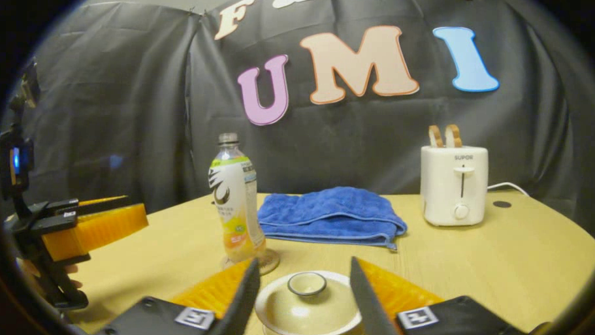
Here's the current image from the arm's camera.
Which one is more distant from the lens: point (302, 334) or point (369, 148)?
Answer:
point (369, 148)
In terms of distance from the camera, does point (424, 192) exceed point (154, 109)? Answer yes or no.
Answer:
no
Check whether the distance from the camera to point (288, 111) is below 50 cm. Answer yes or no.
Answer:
no
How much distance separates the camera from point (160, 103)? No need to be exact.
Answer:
85 cm
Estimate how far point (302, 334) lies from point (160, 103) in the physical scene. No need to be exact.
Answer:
114 cm
